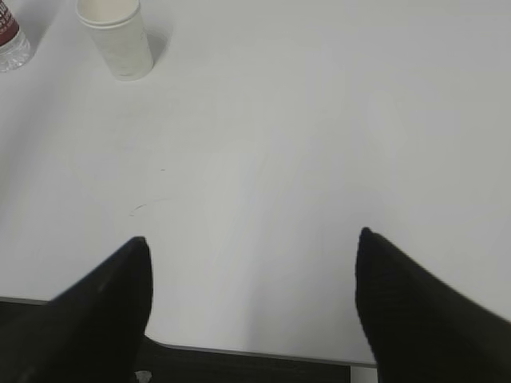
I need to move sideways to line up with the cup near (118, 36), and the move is 5.3in left.
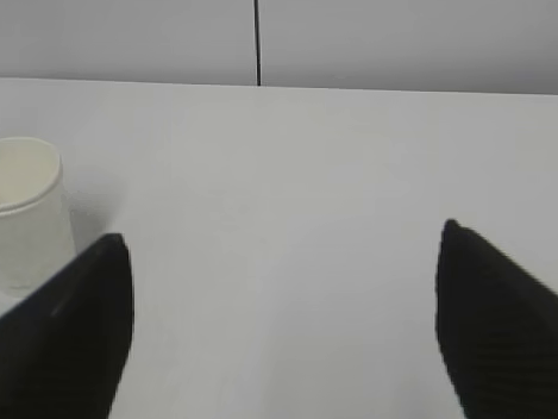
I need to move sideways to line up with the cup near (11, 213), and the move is 6.0in left.
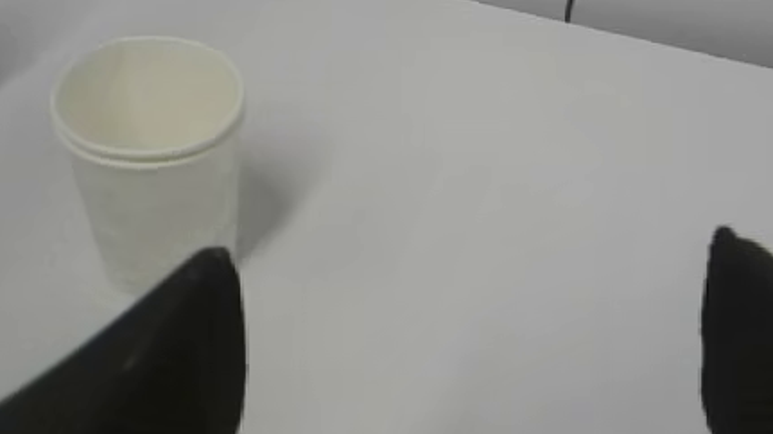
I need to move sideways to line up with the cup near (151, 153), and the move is 4.1in left.
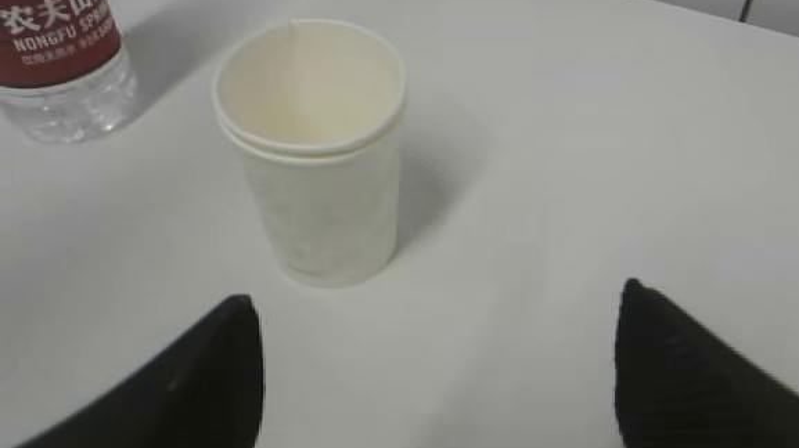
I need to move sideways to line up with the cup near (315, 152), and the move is 1.4in left.
